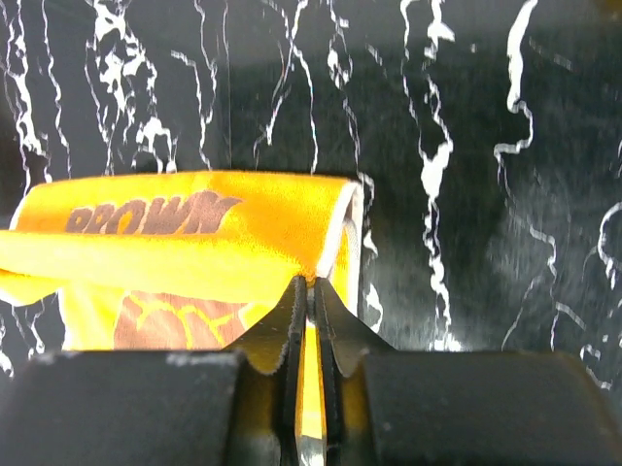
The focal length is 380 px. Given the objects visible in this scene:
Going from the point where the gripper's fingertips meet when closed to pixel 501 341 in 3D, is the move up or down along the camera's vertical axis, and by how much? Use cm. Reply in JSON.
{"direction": "down", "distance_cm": 3.7}

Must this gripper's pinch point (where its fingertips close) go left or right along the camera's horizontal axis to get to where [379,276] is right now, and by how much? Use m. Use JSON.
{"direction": "right", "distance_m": 0.039}

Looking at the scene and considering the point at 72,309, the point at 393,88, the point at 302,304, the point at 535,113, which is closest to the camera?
the point at 302,304

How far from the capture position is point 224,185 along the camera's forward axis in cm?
21.3

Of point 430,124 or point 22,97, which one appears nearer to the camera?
point 430,124

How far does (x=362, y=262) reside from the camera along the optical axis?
0.225 meters

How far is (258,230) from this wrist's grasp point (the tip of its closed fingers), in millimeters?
44

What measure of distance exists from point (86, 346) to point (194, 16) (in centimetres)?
26.0

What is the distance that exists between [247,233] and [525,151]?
0.464ft

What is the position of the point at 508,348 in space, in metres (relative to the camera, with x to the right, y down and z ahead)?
(0.104, 0.060, 0.203)

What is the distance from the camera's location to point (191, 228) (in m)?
0.196

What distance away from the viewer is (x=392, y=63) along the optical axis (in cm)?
20.2

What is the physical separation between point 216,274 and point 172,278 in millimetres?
31

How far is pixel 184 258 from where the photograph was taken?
6.98 inches

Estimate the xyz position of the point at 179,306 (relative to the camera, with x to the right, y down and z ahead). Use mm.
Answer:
(-95, 49, 267)

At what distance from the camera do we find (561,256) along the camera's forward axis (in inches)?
7.39

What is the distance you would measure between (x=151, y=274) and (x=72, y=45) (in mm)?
205

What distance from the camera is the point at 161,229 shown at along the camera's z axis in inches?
8.17

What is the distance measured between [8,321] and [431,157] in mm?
405

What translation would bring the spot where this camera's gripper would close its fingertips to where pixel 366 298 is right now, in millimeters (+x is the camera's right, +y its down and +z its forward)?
(33, 17, 78)

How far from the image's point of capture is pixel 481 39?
0.185m

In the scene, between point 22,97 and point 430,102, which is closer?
point 430,102

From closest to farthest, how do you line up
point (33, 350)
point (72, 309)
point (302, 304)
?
point (302, 304) < point (72, 309) < point (33, 350)

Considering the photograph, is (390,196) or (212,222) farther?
(390,196)

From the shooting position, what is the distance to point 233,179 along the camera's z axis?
0.216 m

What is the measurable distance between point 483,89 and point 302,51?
0.332 ft

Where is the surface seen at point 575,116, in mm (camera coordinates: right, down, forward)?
(122, -57, 176)
